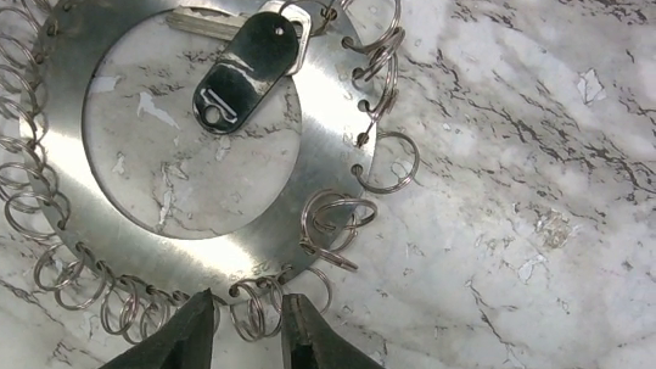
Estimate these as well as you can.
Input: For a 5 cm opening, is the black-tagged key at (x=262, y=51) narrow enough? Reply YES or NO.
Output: YES
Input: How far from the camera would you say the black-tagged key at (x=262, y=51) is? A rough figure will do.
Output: about 17 cm
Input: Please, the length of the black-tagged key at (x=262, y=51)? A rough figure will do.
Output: about 5 cm
